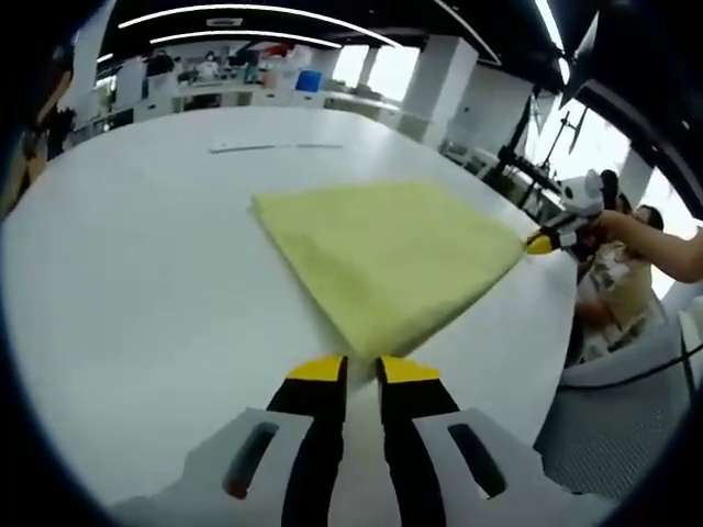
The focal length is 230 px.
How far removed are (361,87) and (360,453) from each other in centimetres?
554.9

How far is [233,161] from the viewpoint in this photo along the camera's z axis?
1.024ft

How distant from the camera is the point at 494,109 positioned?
10.890ft

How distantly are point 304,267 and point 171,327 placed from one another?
0.119m

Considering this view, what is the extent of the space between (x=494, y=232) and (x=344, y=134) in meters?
0.475

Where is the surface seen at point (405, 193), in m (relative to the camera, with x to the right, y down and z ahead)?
(0.071, -0.103, 0.356)

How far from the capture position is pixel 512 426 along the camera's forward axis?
119 millimetres

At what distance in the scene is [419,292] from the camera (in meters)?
0.203

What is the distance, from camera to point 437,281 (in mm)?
222

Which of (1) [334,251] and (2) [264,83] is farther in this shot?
(2) [264,83]

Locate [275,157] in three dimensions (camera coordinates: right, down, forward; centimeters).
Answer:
(-14.9, -17.5, 35.7)

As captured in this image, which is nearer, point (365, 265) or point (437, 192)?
point (365, 265)

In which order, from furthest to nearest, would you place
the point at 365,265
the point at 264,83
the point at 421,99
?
1. the point at 421,99
2. the point at 264,83
3. the point at 365,265

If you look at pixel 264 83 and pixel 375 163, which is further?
pixel 264 83

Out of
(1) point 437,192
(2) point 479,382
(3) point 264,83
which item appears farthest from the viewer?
(3) point 264,83

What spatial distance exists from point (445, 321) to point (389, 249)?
0.092 meters

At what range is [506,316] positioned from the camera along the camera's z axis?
0.214 m

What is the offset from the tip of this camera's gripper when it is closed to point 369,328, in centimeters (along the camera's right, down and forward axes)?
(0.9, 0.0, 3.8)

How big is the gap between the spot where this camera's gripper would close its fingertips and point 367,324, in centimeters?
4.1

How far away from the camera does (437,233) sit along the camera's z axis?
29.2cm

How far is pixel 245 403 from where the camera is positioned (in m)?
0.102

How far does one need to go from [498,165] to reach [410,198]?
2.259 ft

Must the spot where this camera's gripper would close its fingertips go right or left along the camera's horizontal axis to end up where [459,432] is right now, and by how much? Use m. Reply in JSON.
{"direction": "right", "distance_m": 0.033}

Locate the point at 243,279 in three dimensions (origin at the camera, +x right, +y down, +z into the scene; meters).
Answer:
(-0.092, 0.016, 0.165)

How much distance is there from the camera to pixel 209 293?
0.477 feet

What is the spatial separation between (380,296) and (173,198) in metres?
0.271

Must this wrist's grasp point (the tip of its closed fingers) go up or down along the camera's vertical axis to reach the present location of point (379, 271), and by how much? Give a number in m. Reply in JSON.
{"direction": "up", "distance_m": 0.039}
